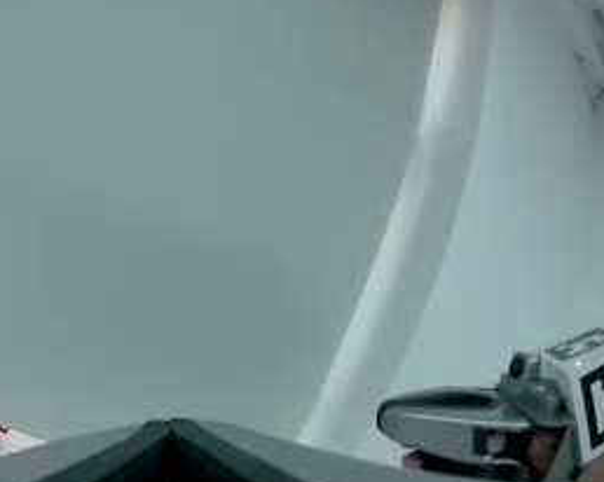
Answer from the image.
So how far away from us is the surface at (12, 36) in this picture (cm)? A rough figure will do. Digits only.
59
How far away does the surface at (324, 174) sit from the point where this was shot (cm)? A rough figure will do. Digits only.
105
What is the distance between the surface at (371, 239) and the surface at (445, 345), measured point to point (cm)? A rough figure will do. Digits only.
38
Find the distance between the surface at (331, 99) and the camera. (in cm) A rough figure will do. Digits only.
105
How much more depth does the surface at (445, 345) have than the surface at (225, 47) (cm)? A rough figure will do. Digits only.
16
Could you check if the surface at (450, 5) is closer to the camera than 280 centimeters?
Yes
In this picture, how far from the camera is the surface at (371, 239) (cm)? A rough figure will do. Digits only.
115
